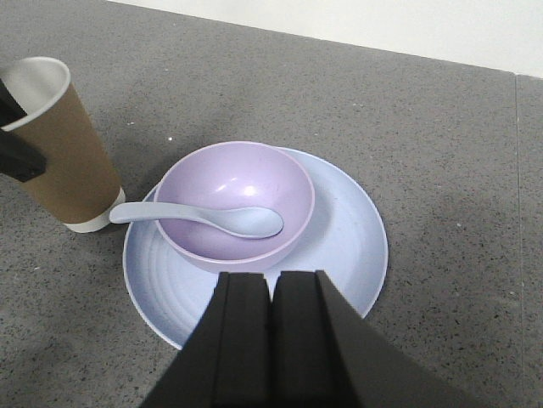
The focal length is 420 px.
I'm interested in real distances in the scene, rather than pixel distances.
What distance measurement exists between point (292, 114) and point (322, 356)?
448 millimetres

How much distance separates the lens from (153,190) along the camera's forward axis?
0.393 m

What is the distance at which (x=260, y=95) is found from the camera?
0.543 meters

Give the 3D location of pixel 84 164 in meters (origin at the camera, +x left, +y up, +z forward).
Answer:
(0.139, 0.018, 0.315)

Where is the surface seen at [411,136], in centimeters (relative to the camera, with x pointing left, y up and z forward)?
(-16.0, 5.9, 48.6)

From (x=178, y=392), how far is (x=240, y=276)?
0.148 feet

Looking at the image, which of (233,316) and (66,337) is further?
(66,337)

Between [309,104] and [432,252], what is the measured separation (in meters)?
0.241

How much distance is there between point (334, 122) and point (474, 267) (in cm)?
22.3

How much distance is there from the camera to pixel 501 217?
406 millimetres

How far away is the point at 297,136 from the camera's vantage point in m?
0.487

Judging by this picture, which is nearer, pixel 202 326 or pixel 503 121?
pixel 202 326

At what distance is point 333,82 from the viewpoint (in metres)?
0.562

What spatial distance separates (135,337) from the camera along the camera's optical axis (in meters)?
0.328

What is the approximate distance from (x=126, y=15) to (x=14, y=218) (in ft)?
1.382

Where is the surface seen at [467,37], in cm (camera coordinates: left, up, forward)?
(-25.8, 19.9, 56.4)

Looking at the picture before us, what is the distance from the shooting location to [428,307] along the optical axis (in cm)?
34.3

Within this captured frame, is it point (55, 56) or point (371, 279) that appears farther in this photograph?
point (55, 56)

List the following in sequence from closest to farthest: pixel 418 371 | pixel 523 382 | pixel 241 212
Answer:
pixel 418 371 < pixel 523 382 < pixel 241 212

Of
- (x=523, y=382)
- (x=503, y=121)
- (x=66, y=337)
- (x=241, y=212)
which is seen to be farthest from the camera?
(x=503, y=121)

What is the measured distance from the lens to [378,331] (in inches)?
12.97

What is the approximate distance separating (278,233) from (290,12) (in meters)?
0.394

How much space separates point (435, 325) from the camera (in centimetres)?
33.3
